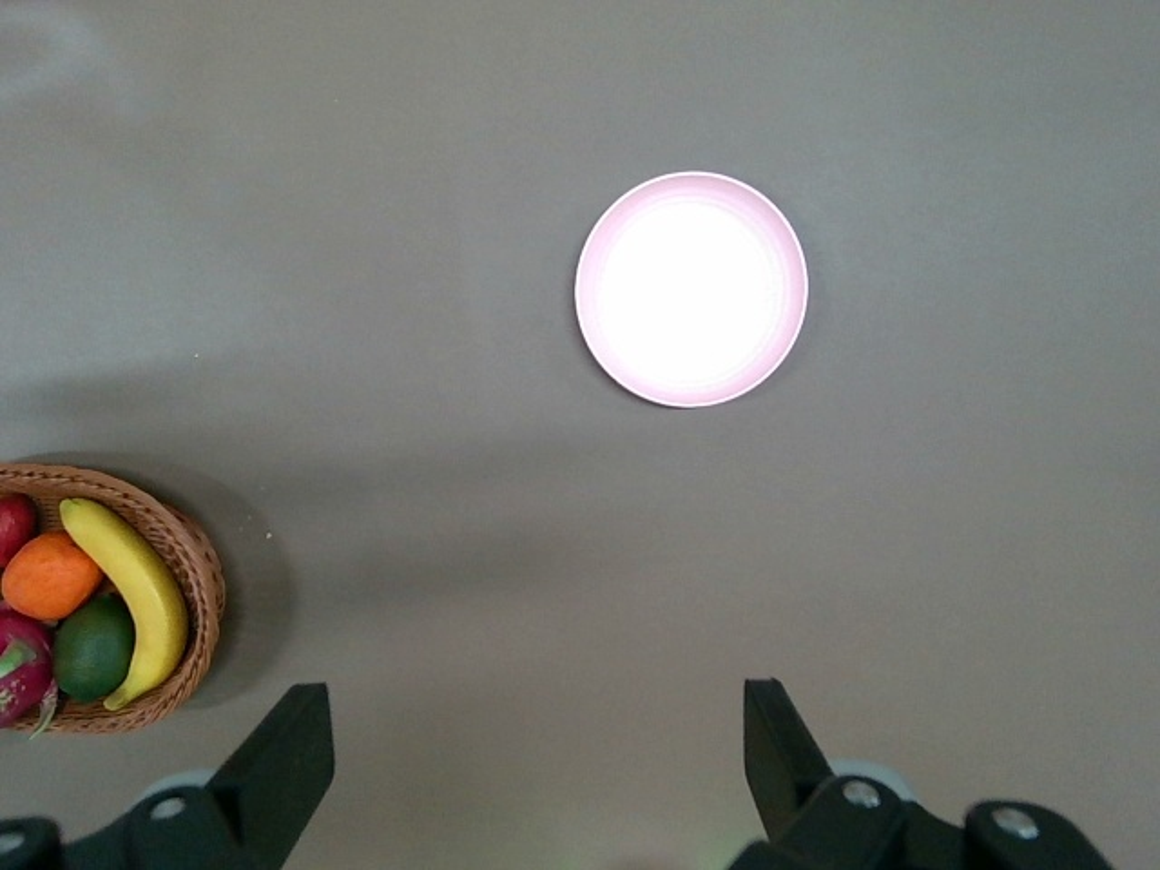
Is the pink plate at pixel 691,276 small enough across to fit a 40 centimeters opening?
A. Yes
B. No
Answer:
A
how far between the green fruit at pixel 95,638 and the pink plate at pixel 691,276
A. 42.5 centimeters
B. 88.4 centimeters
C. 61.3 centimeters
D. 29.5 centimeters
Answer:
C
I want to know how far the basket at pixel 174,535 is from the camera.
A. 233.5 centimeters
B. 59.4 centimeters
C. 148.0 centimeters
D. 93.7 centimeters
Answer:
B
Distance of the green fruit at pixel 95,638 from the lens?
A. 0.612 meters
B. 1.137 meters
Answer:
A
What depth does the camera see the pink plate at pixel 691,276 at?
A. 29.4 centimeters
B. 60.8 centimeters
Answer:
B
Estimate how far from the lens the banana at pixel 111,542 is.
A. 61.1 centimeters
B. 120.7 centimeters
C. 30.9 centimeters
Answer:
A
